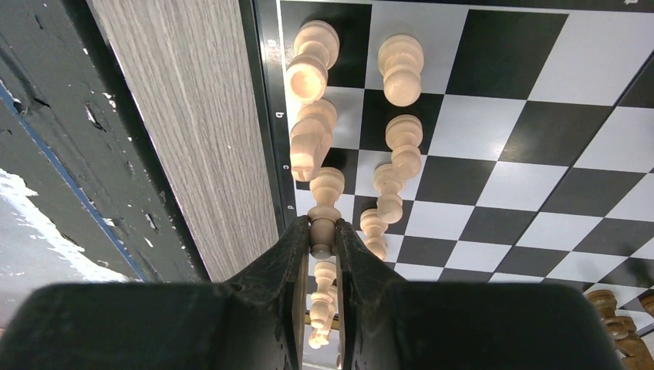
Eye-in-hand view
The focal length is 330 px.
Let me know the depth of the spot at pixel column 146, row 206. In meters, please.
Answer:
Estimated at 0.240 meters.
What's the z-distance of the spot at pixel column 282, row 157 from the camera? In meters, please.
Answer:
That's 0.166 meters.
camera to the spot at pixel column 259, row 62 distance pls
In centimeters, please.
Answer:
About 13.1 centimeters.
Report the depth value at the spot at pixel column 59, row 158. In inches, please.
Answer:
I'd say 8.3 inches.
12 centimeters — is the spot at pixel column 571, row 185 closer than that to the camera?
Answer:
no
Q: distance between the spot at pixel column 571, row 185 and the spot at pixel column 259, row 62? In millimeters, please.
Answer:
They're about 153 millimeters apart.
